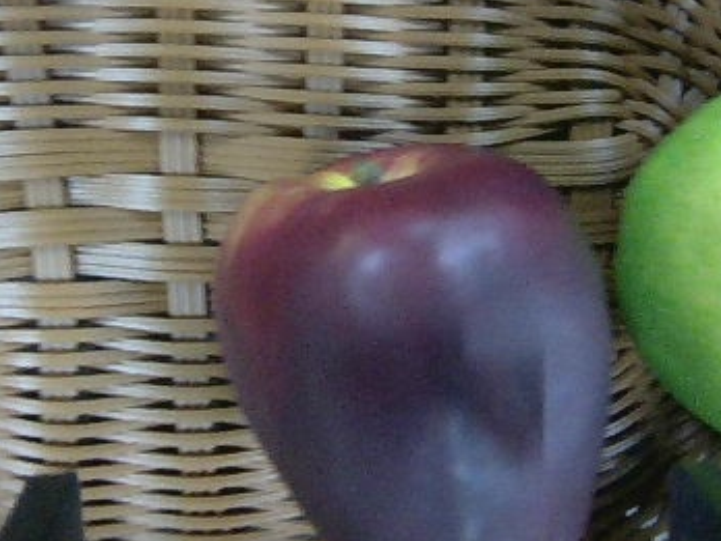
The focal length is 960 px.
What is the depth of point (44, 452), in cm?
22.6
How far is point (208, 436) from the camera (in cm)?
23.1
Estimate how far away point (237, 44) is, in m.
0.22
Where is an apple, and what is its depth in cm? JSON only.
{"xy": [411, 293], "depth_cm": 15.8}
